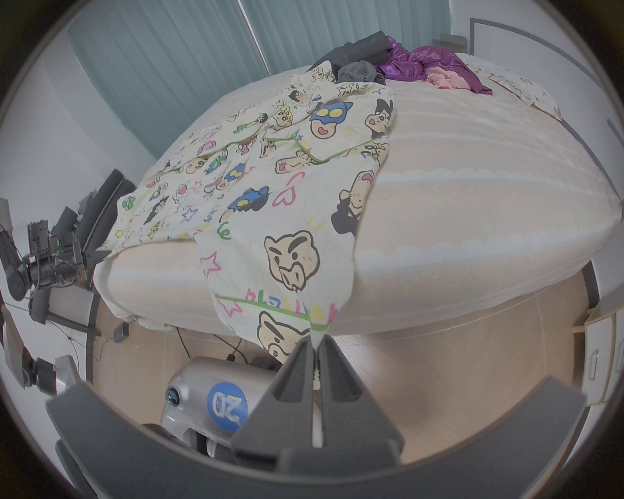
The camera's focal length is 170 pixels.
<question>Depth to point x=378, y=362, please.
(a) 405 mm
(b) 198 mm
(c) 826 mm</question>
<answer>(a)</answer>
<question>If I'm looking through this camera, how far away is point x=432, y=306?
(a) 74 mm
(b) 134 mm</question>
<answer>(b)</answer>
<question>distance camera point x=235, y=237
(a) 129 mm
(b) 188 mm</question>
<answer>(a)</answer>
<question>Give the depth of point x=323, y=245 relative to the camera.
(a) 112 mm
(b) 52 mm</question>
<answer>(a)</answer>
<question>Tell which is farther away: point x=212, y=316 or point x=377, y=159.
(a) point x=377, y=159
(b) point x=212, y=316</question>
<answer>(b)</answer>
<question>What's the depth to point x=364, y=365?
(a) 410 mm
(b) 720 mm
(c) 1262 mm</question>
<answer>(a)</answer>
